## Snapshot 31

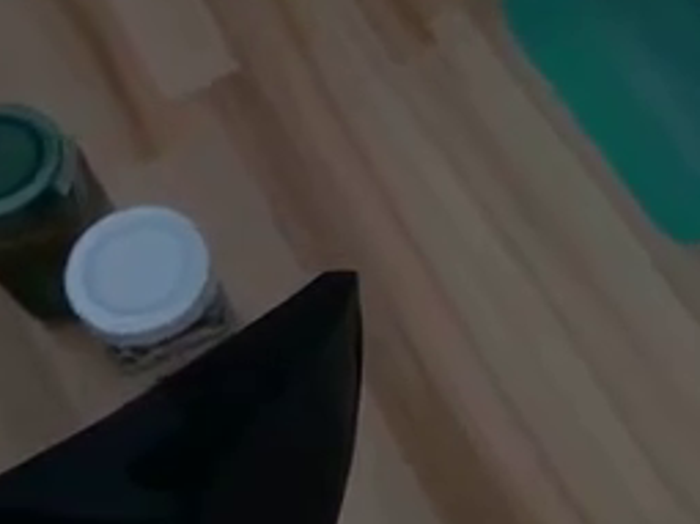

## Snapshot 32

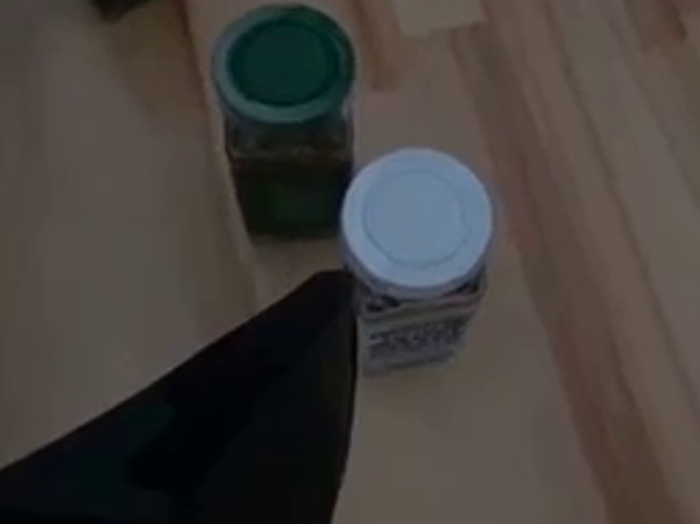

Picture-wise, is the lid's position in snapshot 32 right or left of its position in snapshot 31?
right

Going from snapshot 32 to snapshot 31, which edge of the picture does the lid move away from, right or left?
right

